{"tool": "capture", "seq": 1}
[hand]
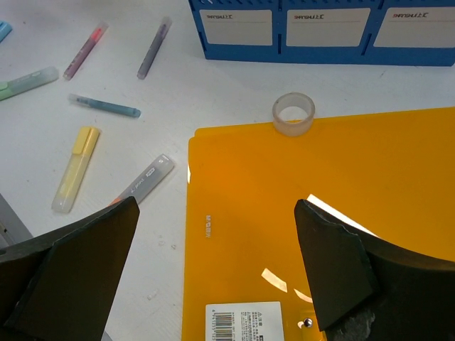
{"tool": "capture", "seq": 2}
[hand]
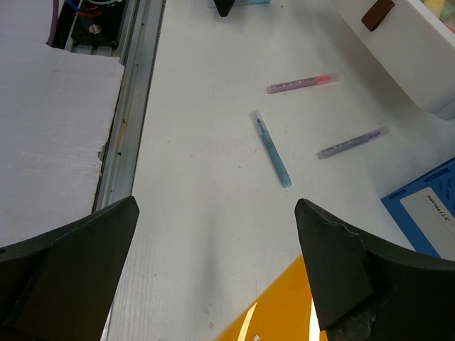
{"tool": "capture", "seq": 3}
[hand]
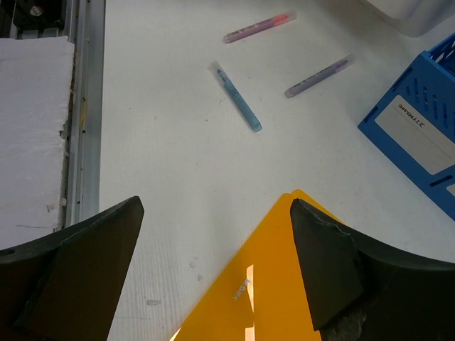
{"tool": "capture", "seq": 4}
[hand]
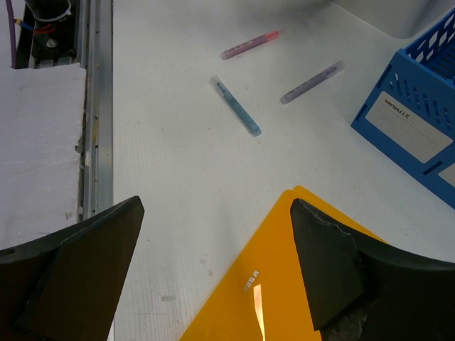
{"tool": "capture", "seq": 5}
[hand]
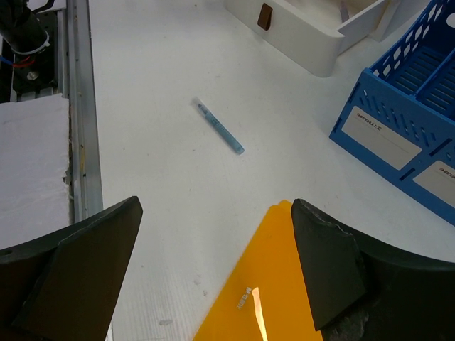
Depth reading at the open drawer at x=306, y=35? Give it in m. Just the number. 0.416
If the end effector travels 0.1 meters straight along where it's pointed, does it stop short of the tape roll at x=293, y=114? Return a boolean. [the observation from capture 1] True
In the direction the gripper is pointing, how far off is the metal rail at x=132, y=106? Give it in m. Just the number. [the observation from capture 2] 0.253
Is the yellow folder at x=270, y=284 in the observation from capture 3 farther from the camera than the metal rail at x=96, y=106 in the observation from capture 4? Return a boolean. False
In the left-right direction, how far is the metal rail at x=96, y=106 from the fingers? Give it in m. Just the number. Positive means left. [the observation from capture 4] 0.199
